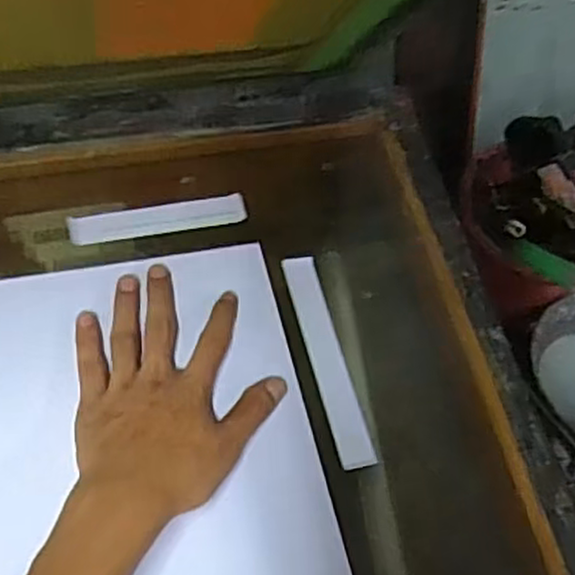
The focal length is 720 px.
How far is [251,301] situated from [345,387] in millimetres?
92

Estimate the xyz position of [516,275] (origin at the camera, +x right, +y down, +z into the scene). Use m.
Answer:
(0.201, -0.010, 0.628)

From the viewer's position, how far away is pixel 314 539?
0.44m

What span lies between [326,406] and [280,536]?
95 millimetres

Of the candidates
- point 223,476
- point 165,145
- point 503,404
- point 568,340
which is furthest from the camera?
point 568,340

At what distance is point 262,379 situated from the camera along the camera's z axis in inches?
19.38

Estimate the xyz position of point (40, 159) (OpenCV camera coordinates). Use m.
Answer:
(-0.185, -0.094, 0.572)

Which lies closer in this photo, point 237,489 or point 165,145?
point 237,489

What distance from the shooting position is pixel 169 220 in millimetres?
552

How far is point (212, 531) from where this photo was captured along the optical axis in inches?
17.06

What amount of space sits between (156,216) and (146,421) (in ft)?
0.59

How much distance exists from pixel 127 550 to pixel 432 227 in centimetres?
34.3

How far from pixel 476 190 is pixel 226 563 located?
1.247 ft

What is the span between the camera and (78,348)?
0.48 metres

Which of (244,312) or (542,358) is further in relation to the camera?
(542,358)

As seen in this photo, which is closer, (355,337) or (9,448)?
(9,448)

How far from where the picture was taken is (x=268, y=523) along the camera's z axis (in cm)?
44.0

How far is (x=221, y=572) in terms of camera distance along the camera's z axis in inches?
16.76

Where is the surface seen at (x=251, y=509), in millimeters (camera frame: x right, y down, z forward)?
(-22, 139, 442)

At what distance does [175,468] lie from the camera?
0.41 meters

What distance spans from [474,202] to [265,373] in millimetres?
259

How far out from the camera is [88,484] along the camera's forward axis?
0.40 m

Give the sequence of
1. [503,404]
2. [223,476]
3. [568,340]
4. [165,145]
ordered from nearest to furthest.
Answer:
[223,476] → [503,404] → [165,145] → [568,340]
